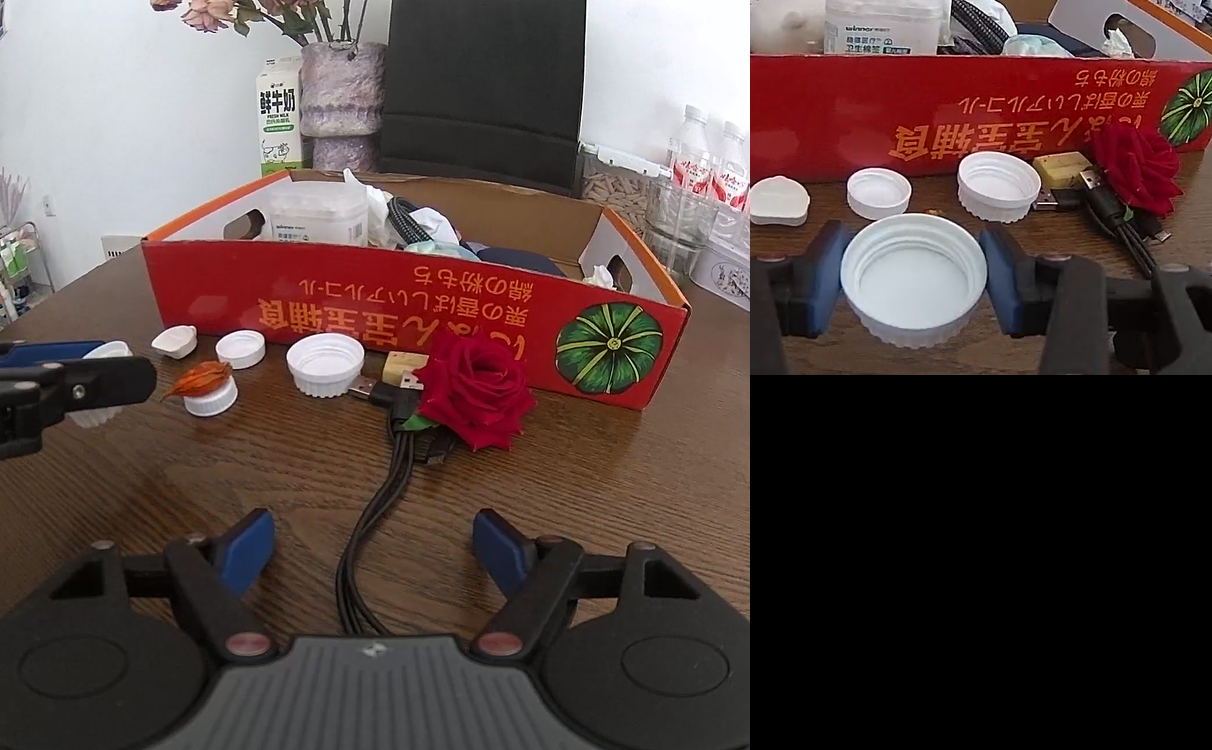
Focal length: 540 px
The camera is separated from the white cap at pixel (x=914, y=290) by 13.4 centimeters.
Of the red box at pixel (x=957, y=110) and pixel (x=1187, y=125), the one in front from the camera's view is the red box at pixel (x=957, y=110).
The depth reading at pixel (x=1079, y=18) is 48.3 centimeters.
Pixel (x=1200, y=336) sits 7.7 centimeters from the camera.
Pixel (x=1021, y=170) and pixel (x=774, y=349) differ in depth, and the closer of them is pixel (x=774, y=349).
